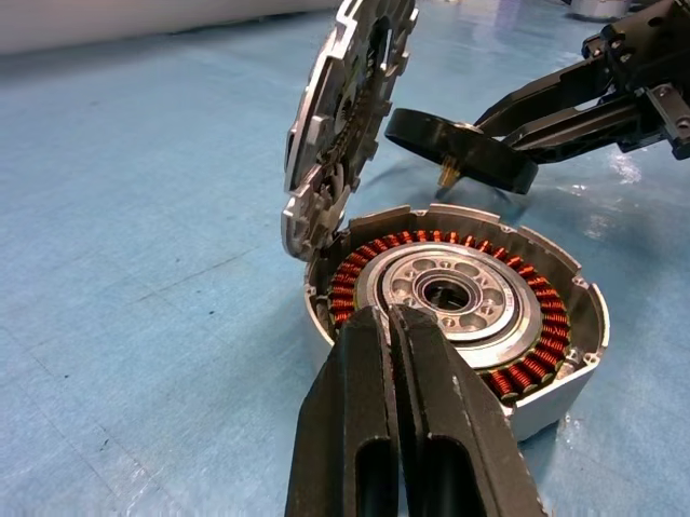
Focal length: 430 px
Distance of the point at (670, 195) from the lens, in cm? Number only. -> 26.2
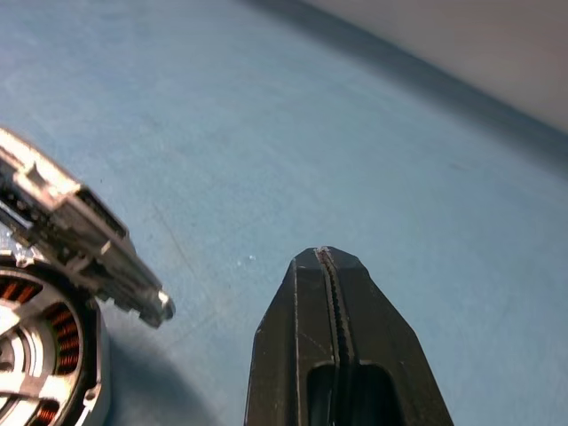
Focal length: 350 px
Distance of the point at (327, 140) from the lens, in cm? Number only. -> 30.8
